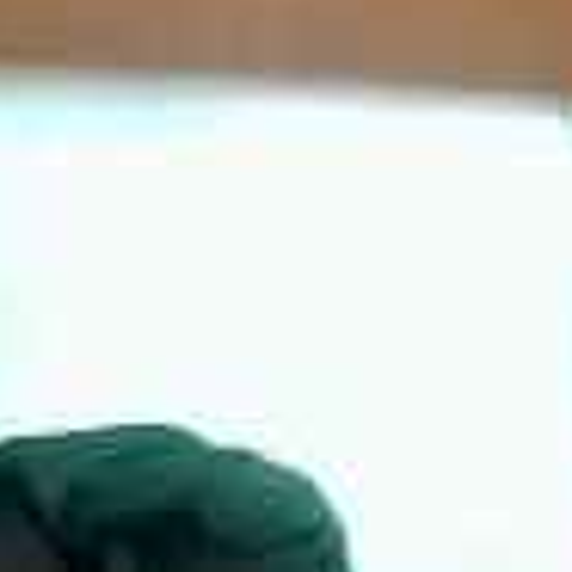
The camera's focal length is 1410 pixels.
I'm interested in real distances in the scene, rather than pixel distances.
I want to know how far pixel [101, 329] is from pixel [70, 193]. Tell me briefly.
3.4 in or so.
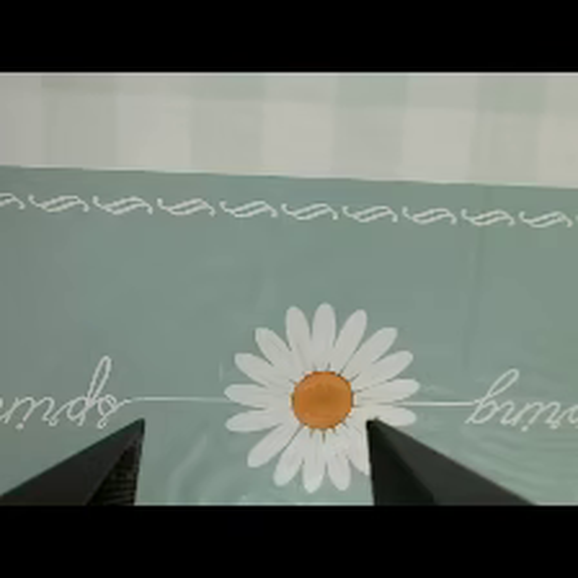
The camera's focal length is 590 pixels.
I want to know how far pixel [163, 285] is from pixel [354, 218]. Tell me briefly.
4.7 in or so.
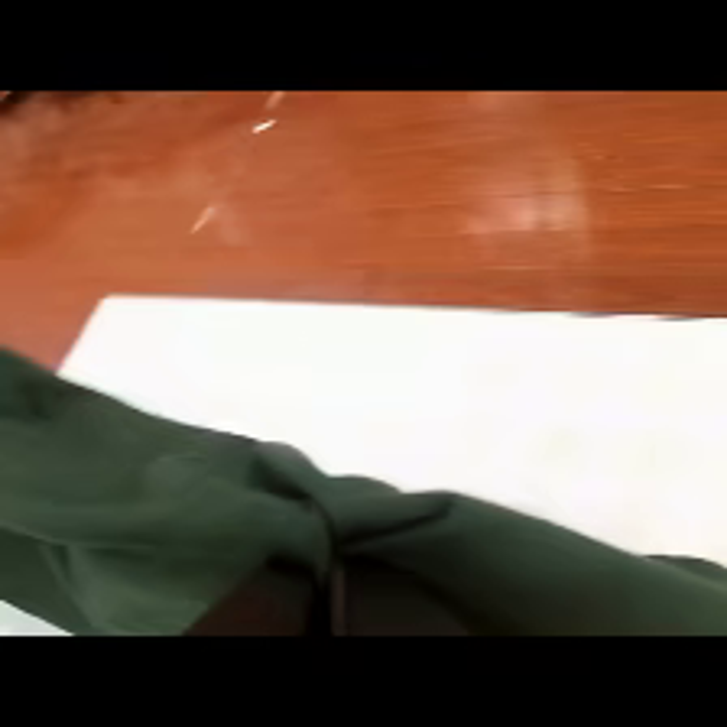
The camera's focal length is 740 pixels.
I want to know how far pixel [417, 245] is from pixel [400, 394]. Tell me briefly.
6.8 in or so.
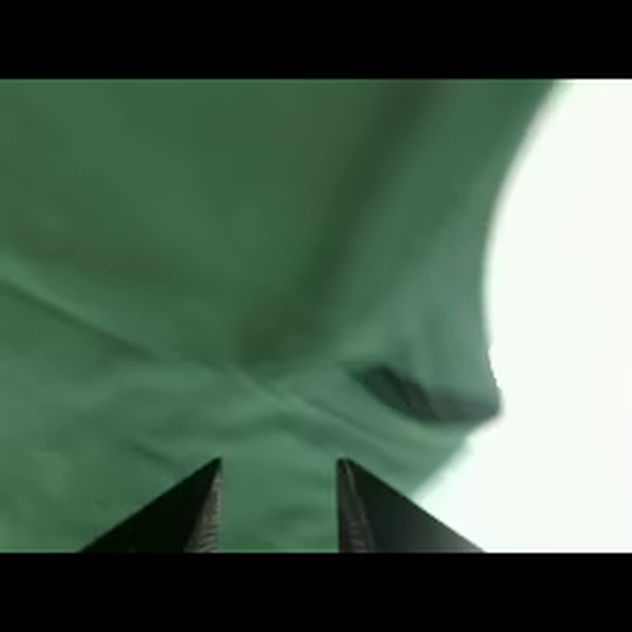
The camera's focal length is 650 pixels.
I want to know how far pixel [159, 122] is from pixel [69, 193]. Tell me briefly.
1.5 in or so.
